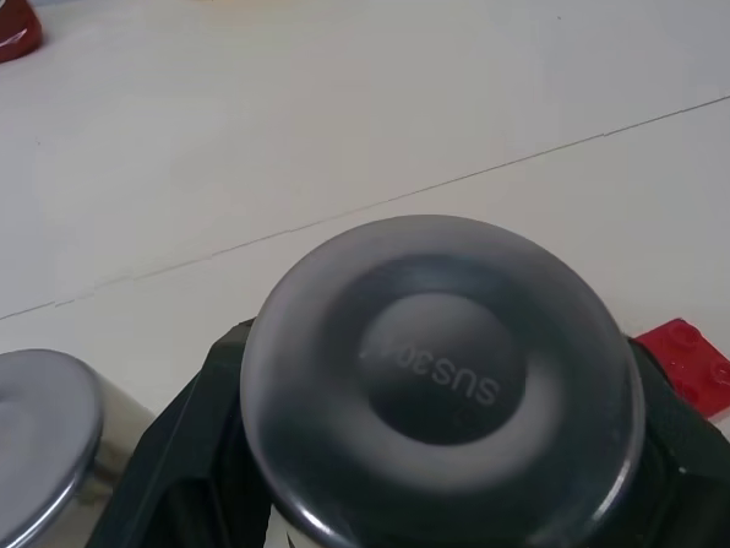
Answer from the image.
(1) which of the spot at (x=696, y=379) and the spot at (x=284, y=323) does the camera see from farther away
Solution: The spot at (x=696, y=379)
(2) What's the distance from my viewpoint to the spot at (x=554, y=383)? No need to be exact.
Solution: 2 inches
(3) Need the camera-distance difference: the spot at (x=4, y=76) minus the spot at (x=420, y=358). No need to be exact.
Solution: 14 inches
(4) How much distance separates the camera from the spot at (x=441, y=375)? No need to be exact.
Solution: 2 inches
(5) The spot at (x=4, y=76) from the spot at (x=284, y=323), distance? No need to be exact.
Solution: 19 inches
